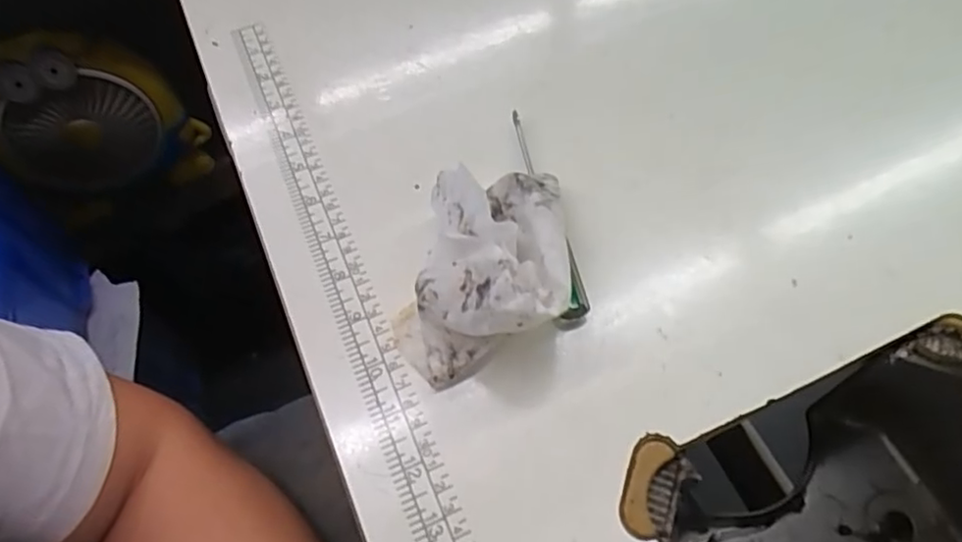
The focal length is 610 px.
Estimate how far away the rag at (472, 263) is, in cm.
28.4
